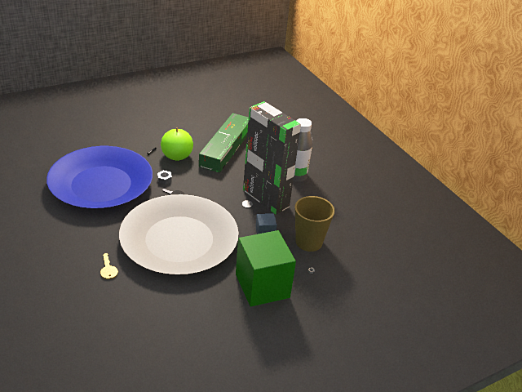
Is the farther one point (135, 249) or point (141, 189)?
point (141, 189)

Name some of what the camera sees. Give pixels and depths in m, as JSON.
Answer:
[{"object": "plate", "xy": [179, 234], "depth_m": 1.131}]

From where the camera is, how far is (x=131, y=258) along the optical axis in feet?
3.455

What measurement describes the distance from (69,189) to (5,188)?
0.121 meters

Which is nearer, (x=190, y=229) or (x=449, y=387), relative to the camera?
(x=449, y=387)

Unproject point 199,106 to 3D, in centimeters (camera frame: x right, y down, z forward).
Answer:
(-14.4, -20.9, 148.6)

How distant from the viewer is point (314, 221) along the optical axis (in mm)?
1073

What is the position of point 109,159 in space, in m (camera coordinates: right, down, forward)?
(-0.305, -0.073, 1.279)

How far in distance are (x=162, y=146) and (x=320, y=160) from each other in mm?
333

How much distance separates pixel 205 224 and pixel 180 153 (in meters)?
0.192

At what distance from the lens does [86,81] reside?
1.536m

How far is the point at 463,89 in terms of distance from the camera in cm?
123.6

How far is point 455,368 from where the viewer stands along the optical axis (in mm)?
955

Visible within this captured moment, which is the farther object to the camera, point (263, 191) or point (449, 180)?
point (449, 180)

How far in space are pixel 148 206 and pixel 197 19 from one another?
63.1 centimetres

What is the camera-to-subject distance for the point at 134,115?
1433 millimetres

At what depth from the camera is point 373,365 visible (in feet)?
3.110

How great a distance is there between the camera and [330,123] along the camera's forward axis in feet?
4.830
